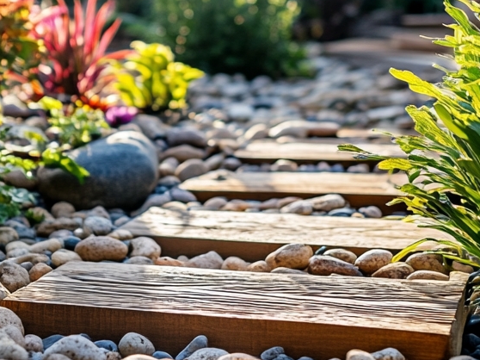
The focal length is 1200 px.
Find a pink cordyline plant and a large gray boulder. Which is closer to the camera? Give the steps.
Pink cordyline plant: at (77, 50), depth ≈ 302.2 cm
Large gray boulder: at (107, 173), depth ≈ 236.4 cm
Comparison: 236.4 < 302.2
Answer: large gray boulder
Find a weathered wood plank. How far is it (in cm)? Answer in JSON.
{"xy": [246, 311], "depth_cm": 168.4}
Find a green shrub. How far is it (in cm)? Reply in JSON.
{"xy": [230, 11], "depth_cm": 406.6}
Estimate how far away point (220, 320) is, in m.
1.67
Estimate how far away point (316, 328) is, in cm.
163.8
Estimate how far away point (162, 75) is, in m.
3.19
